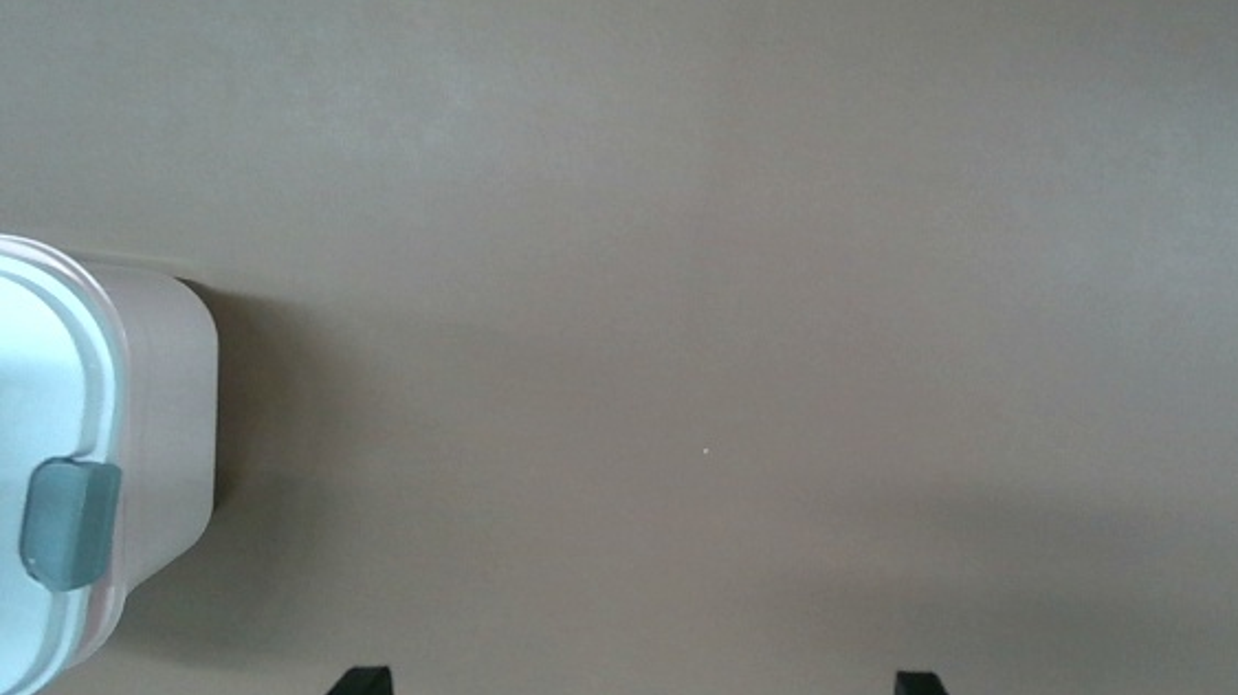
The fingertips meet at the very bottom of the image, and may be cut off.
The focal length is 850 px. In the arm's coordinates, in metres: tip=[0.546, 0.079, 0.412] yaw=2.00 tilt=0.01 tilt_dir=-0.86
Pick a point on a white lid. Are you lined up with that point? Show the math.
White lid: at (60, 331)
Spot straight below the gripper: (695, 399)
Error right in the image ≈ -0.309 m
Error up in the image ≈ 0.059 m
Image right, in the arm's axes = (cos(yaw), sin(yaw)) = (cos(2.00), sin(2.00)) = (-0.416, 0.909)
Image up, in the arm's axes = (-sin(yaw), cos(yaw)) = (-0.909, -0.416)
Move = error right × image right + error up × image up = -0.309 × (-0.416, 0.909) + 0.059 × (-0.909, -0.416) = (0.075, -0.305) m
Target = tip + move = (0.546, 0.079) + (0.075, -0.305) = (0.621, -0.226) m
Distance to move = √(0.075² + (-0.305)²) = 0.314 m
Lined up (within 0.02 m)? 0.314 ≥ 0.02, so no
